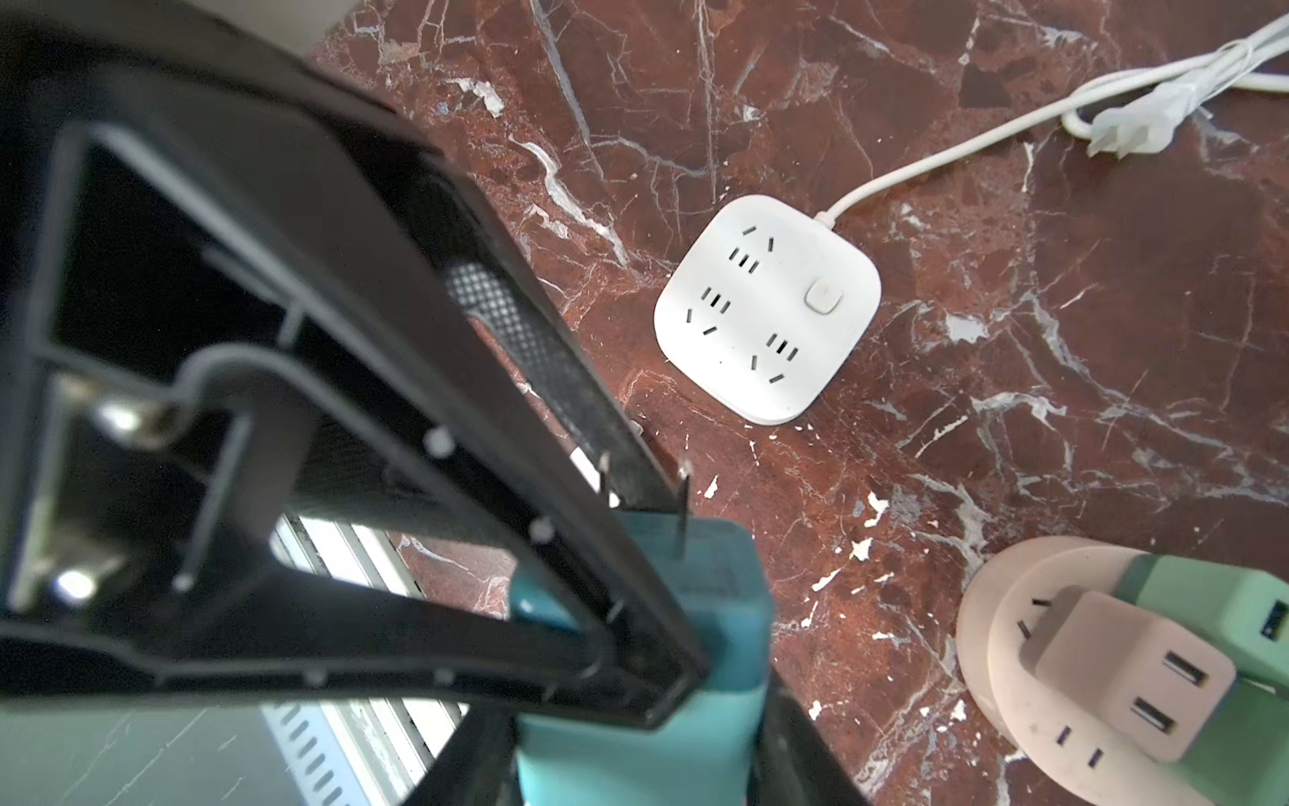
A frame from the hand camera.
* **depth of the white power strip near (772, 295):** 23.8 cm
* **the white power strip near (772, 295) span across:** 9.7 cm
